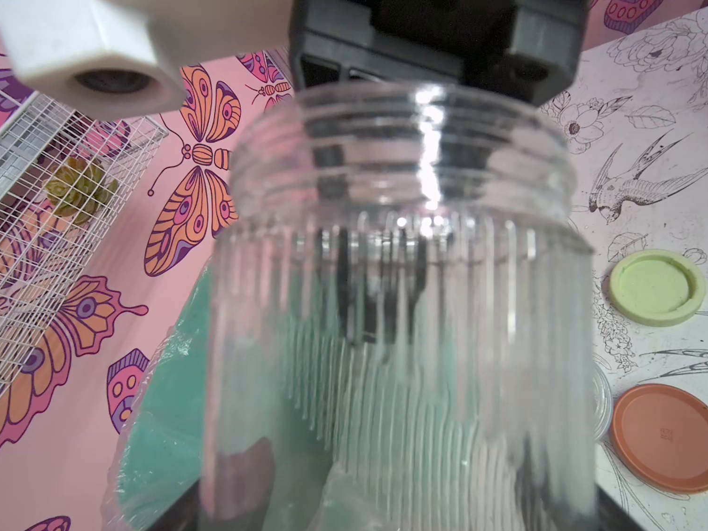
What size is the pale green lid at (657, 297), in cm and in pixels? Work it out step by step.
Real span ≈ 8.0 cm
Opposite edges: (657, 249), (657, 326)
Span in the image = 326 − 249 = 77 px
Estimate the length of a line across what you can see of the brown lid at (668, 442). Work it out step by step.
Real span ≈ 8.1 cm
Opposite edges: (651, 483), (690, 394)
Span in the image = √((690 − 651)² + (483 − 394)²) = 97 px
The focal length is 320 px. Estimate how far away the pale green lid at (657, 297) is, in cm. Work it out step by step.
Depth = focal length × real span ÷ span in the image = 320 × 8.0 ÷ 77 = 33.2 cm
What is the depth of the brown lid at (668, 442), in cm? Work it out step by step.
Depth = focal length × real span ÷ span in the image = 320 × 8.1 ÷ 97 = 26.7 cm
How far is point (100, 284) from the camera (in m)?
0.418
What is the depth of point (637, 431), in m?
0.290
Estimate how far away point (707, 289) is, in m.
0.326
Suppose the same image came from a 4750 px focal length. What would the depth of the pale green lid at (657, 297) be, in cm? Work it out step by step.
Depth = focal length × real span ÷ span in the image = 4750 × 8.0 ÷ 77 = 493.5 cm
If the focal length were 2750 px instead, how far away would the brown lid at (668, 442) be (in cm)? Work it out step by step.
Depth = focal length × real span ÷ span in the image = 2750 × 8.1 ÷ 97 = 229.6 cm
